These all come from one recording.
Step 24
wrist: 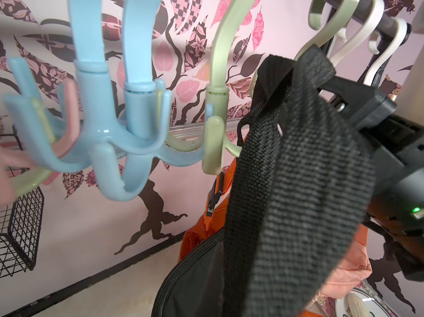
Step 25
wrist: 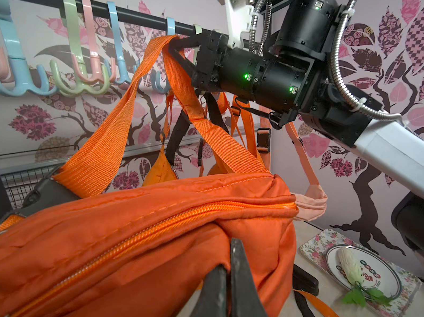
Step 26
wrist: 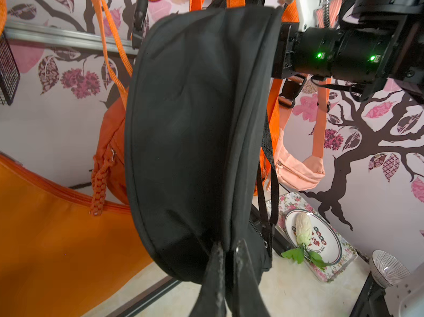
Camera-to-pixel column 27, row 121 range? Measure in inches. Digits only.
19.8
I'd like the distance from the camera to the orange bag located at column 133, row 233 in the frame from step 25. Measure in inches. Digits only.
3.5
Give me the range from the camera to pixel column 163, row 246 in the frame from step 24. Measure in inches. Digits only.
27.1
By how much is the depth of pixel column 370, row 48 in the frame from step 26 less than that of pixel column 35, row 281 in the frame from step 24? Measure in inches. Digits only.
13.4
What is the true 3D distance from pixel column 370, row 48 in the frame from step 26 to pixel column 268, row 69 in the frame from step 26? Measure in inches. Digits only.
7.5
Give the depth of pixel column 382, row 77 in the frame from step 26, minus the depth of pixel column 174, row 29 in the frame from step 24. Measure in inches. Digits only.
-7.3
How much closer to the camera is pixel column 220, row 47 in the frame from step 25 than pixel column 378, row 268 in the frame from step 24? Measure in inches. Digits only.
16.8
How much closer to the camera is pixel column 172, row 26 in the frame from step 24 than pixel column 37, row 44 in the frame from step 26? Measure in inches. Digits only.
2.8
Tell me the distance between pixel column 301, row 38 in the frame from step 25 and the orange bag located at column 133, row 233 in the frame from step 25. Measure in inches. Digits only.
9.1
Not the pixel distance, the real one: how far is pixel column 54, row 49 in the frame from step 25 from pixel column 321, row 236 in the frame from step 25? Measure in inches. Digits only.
42.4
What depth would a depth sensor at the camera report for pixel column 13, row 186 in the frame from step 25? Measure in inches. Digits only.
20.3
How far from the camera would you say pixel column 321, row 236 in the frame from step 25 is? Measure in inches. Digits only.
28.8
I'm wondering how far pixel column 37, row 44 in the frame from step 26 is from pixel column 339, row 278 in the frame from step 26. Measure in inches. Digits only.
38.8
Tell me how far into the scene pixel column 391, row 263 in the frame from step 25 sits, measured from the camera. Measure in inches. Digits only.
22.8
